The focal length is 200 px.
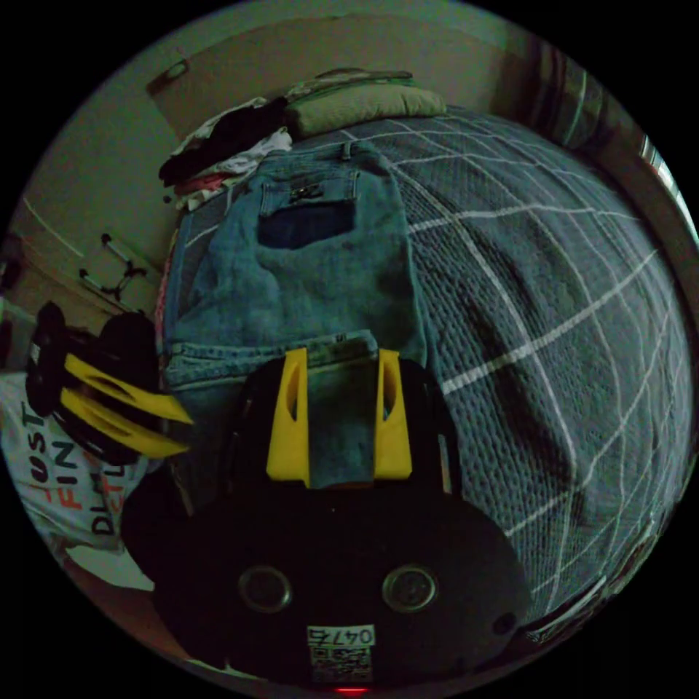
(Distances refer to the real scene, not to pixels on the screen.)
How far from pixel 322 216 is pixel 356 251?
0.249ft

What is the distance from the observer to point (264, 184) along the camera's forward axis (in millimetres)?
239

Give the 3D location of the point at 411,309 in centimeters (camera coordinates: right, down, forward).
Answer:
(5.2, -4.1, 17.4)

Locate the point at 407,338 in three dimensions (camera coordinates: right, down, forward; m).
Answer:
(0.047, -0.015, 0.171)

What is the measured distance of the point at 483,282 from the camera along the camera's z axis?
0.655 feet

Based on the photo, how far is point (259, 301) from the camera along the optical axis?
0.20m

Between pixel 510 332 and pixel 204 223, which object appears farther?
pixel 204 223

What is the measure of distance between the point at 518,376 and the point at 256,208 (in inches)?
15.28

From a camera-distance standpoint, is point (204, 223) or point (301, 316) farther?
point (204, 223)

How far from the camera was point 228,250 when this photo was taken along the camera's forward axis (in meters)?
0.20

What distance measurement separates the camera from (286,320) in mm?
200

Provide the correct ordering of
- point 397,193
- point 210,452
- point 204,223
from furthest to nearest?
1. point 204,223
2. point 397,193
3. point 210,452

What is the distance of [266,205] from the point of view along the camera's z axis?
0.769ft

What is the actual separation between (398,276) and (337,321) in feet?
0.24

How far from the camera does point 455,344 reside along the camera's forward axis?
191mm

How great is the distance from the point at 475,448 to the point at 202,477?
0.938 ft

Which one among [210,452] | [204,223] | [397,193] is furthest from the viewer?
[204,223]

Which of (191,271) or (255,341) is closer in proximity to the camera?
(255,341)

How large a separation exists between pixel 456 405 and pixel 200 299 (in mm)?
300

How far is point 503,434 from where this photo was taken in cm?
16.3

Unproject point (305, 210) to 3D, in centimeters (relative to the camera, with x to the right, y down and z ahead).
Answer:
(-6.1, -19.0, 22.4)

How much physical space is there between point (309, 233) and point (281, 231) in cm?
3.9

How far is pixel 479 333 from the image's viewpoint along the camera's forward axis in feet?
0.62
